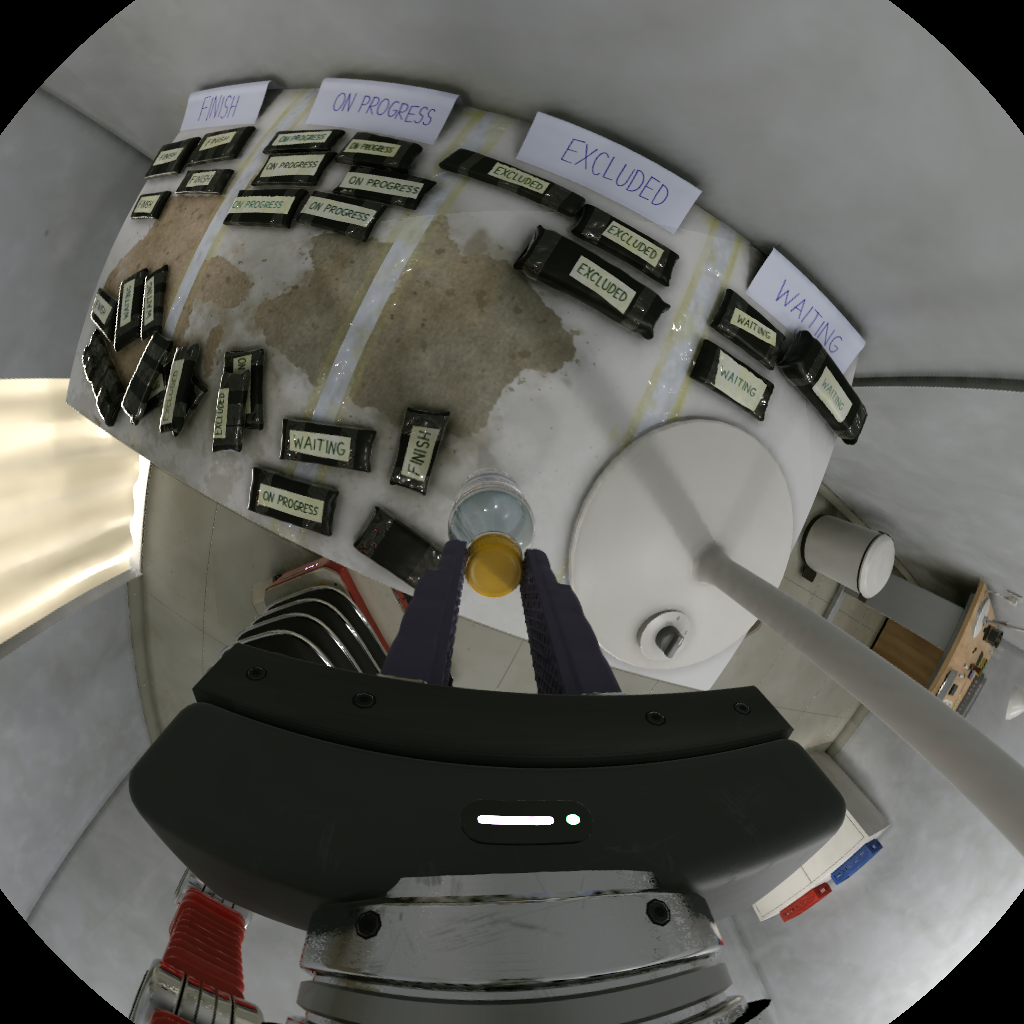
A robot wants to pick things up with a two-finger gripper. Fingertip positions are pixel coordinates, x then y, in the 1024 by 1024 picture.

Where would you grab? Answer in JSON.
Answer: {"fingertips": [[194, 200], [215, 167]]}

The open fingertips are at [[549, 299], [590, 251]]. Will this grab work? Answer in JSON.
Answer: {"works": true}

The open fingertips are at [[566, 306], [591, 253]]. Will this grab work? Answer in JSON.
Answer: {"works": true}

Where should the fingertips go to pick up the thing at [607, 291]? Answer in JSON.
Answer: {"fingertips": [[595, 328], [620, 264]]}

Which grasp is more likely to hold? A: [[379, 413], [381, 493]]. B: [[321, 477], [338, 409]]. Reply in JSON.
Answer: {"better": "B", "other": "slips"}

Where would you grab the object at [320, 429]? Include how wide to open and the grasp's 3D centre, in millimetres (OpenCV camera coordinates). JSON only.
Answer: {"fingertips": [[324, 473], [332, 413]], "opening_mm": 65, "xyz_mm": [-198, -73, 376]}

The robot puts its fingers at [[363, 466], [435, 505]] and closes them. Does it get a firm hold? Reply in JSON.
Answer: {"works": false, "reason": "blocked"}

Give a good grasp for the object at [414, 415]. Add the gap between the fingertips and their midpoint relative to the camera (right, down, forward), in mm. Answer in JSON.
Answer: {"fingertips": [[391, 439], [448, 457]], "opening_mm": 63, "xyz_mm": [-95, -66, 385]}

